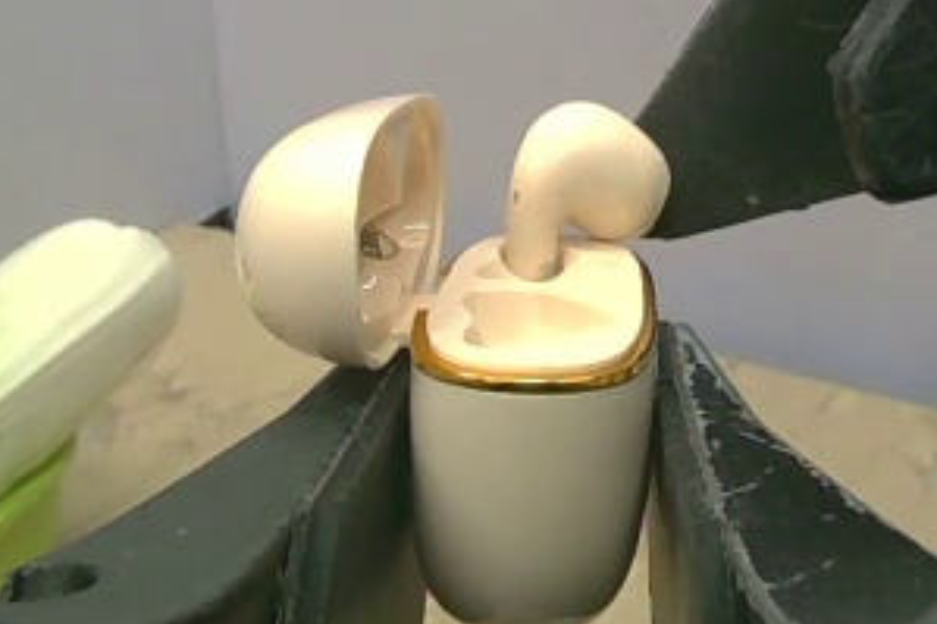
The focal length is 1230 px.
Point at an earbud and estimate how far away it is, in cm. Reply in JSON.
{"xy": [593, 174], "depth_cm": 13.7}
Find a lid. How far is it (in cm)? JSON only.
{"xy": [343, 205], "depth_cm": 10.2}
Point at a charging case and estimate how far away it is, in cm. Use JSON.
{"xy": [531, 371], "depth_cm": 10.3}
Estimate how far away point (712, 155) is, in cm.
15.7
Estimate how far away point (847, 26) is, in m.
0.165
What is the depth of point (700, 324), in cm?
80.1
